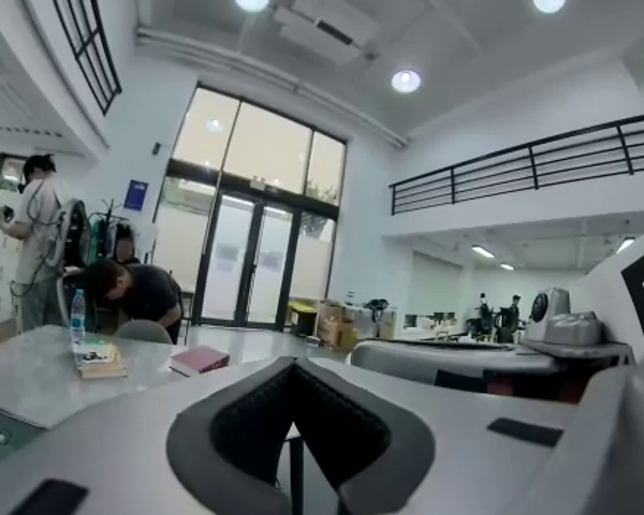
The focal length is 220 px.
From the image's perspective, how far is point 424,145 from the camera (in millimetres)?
4757

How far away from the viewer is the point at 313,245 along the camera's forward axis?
4.584 meters

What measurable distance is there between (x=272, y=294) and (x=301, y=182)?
92.96 inches

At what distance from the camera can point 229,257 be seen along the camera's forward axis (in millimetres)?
3777

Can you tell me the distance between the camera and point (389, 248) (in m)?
5.251

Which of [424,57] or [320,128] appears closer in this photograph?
[424,57]

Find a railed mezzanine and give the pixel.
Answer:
[552, 156]

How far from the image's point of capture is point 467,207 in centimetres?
377.2

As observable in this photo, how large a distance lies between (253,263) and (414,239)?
3.881m

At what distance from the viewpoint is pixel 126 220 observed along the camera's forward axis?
242.5 centimetres

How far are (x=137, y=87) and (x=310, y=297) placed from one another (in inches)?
200.50

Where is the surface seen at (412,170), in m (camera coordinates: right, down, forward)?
(2.173, -2.006, 4.902)

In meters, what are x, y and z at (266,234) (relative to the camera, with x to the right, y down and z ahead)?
(-1.061, -0.451, 4.121)

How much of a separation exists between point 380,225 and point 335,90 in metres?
3.181

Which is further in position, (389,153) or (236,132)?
(389,153)

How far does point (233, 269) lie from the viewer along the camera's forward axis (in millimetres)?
3829

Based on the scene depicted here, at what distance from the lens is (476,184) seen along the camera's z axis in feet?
12.080

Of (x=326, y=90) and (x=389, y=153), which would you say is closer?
(x=326, y=90)
